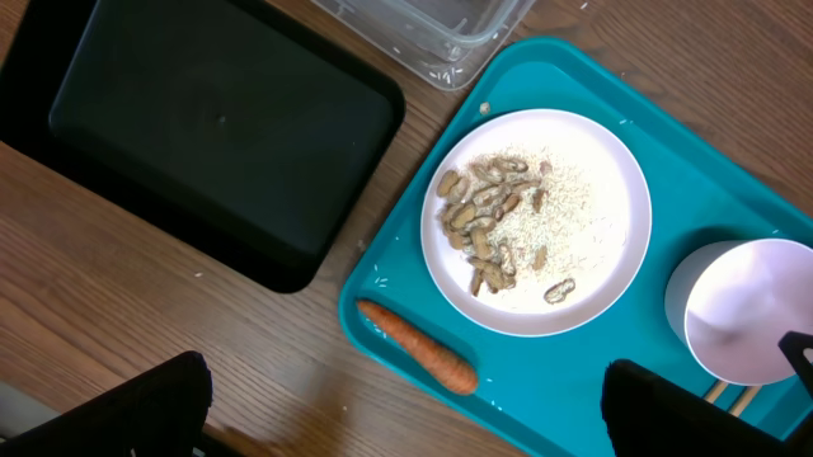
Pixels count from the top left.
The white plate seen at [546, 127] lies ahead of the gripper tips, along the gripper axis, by 26 centimetres.
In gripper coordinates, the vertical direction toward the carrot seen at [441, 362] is down.
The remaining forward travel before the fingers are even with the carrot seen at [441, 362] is 19 centimetres.
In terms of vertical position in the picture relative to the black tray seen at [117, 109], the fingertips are further down.
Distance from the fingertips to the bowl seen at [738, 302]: 39 centimetres.
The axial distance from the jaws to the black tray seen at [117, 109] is 28 centimetres.
